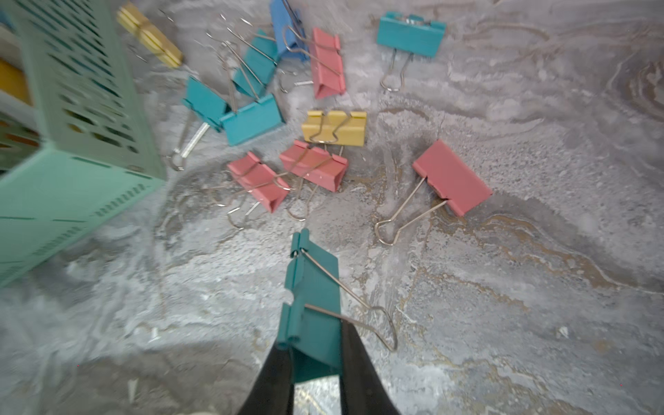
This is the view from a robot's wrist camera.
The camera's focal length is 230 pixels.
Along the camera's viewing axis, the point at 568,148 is 0.171 m out.
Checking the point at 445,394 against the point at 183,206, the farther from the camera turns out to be the point at 183,206.
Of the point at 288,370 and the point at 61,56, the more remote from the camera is the point at 61,56.
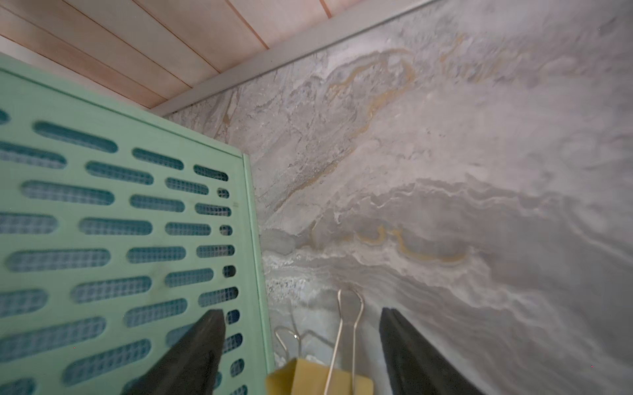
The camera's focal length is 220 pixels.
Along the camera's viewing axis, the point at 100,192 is 0.095 m out.
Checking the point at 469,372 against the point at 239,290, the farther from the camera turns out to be the point at 239,290.
